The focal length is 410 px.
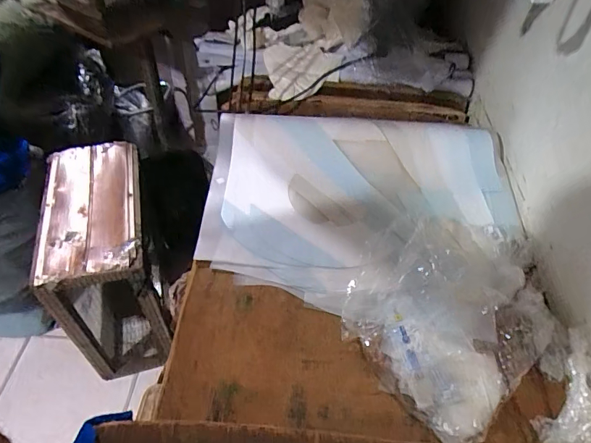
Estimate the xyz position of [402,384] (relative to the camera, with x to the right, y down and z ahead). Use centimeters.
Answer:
(15.5, 23.6, 59.5)

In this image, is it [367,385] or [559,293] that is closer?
[367,385]

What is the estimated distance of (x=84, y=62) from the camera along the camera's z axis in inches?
59.13

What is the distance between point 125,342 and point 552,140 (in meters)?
1.356

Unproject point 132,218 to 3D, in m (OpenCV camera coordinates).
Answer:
(-0.416, -0.008, 1.051)

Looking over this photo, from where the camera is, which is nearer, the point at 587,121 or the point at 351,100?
the point at 587,121

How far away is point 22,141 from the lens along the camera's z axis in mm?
1117

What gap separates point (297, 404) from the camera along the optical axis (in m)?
0.570

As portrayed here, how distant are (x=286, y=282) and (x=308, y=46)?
70.3cm

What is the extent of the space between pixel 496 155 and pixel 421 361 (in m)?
0.494

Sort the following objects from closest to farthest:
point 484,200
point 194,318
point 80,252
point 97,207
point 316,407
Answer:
point 316,407 → point 194,318 → point 484,200 → point 80,252 → point 97,207

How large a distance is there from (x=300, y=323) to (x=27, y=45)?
1.247 metres

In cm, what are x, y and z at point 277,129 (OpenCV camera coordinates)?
(-3.7, -19.2, 85.7)

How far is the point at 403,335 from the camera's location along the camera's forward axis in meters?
0.626

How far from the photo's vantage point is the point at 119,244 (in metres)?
0.987

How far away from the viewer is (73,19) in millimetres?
1289

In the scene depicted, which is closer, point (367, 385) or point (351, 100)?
point (367, 385)

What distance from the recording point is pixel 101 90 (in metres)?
1.502

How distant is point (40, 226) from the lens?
1031 mm

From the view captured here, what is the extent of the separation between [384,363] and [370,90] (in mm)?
727

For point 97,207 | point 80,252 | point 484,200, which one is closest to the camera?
point 484,200

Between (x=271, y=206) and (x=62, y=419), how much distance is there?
1.114 meters

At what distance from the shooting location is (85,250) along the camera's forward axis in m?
0.994
